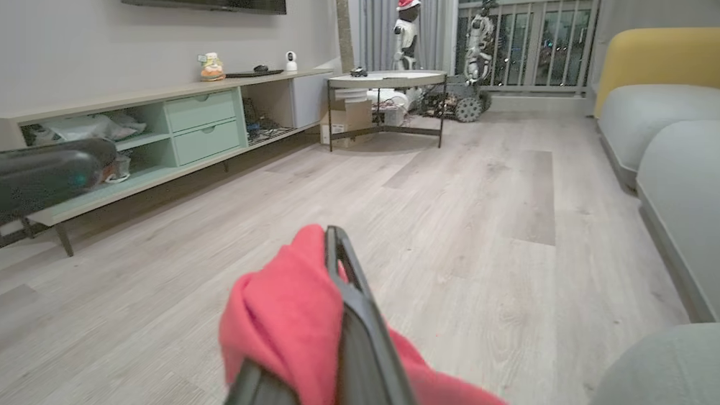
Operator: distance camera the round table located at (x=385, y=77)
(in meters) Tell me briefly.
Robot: That's 2.22 meters.
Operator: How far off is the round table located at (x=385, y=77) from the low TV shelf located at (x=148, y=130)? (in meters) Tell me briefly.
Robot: Around 1.38 meters, point to point.
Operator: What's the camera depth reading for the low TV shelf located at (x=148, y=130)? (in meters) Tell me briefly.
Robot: That's 1.54 meters.
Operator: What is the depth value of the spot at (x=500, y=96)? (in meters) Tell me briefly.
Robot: 3.53 meters from the camera.
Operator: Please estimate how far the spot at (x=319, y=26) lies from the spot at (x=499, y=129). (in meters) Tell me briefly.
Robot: Close to 1.63 meters.
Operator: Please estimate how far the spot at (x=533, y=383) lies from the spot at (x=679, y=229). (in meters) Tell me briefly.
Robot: Somewhere around 0.65 meters.
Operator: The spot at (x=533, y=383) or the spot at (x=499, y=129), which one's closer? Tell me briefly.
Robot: The spot at (x=533, y=383) is nearer the lens.
